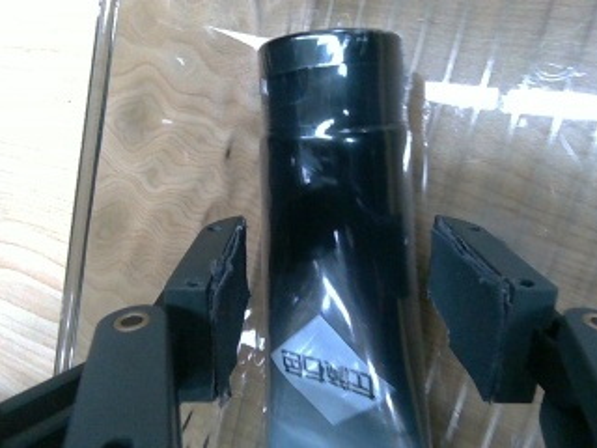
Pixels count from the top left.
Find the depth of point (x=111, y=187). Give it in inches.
6.9 in.

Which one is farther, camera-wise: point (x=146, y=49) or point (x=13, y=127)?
Point (x=13, y=127).

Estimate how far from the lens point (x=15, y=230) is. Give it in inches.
8.1 in.

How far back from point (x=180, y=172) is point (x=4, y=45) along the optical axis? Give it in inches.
1.3 in.

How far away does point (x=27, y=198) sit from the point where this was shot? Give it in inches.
7.9 in.

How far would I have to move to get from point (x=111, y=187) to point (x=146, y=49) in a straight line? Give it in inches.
2.3 in.

